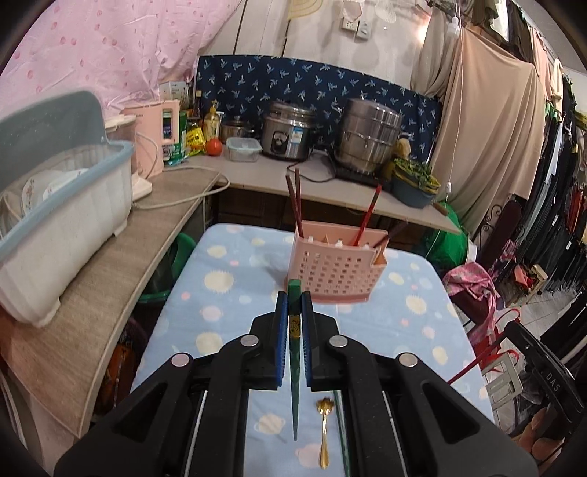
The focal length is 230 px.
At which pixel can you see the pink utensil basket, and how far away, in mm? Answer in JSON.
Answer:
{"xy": [332, 273], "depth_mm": 401}

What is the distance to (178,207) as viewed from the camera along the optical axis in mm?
503

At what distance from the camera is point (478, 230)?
46.03 inches

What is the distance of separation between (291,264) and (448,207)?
1294mm

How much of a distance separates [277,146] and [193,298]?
76.6 centimetres

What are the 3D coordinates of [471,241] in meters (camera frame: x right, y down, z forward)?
(1.165, 0.027, 1.146)

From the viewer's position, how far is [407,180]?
84.3 centimetres

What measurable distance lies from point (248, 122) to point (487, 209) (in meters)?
1.61

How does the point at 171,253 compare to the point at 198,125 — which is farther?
the point at 198,125

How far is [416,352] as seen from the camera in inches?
14.19

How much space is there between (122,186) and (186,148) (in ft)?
2.08

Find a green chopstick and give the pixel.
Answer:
[294, 367]

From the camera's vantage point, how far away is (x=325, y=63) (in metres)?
1.01

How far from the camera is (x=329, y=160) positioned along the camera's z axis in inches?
46.61

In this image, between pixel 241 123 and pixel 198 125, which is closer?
pixel 198 125

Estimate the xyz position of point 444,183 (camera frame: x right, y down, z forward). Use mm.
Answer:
(886, -320, 1090)

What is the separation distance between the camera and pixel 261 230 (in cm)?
60.7

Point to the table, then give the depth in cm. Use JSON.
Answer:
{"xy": [228, 312], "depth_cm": 38.3}

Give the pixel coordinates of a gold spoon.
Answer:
(323, 432)

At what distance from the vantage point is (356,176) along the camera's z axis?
36.93 inches
